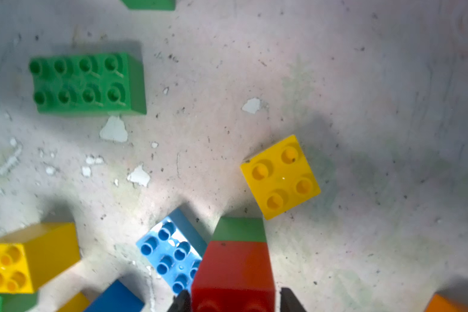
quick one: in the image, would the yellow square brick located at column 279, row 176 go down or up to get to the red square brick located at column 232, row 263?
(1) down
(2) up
(1)
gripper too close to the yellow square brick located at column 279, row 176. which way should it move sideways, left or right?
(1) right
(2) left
(2)
